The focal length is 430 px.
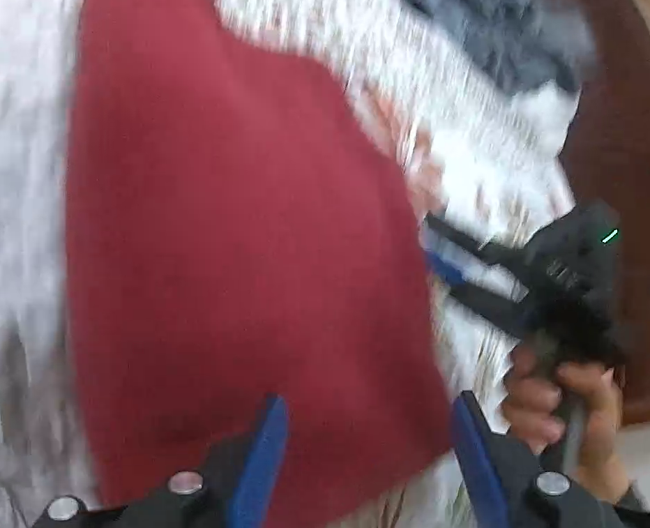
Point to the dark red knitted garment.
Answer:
(242, 259)

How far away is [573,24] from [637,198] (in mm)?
602

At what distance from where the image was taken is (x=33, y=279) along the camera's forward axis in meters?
0.136

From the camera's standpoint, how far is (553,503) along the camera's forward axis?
62 mm

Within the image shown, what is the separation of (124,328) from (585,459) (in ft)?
1.003

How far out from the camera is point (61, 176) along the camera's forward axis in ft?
0.496

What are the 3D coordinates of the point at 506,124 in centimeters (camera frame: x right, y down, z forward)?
(34.9, -28.2, 76.0)

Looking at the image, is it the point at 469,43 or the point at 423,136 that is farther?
the point at 469,43

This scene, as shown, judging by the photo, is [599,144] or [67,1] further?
[599,144]

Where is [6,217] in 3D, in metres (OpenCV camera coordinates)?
(-0.121, -0.020, 0.129)

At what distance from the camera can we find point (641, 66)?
97.2 centimetres

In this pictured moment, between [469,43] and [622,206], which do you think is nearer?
[469,43]

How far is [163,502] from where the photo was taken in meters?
0.069

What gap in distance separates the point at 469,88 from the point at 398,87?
26.5cm

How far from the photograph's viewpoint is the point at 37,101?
146 mm

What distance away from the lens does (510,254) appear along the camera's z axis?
0.869 ft

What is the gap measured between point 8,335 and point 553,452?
1.006ft

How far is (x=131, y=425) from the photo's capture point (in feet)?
0.468
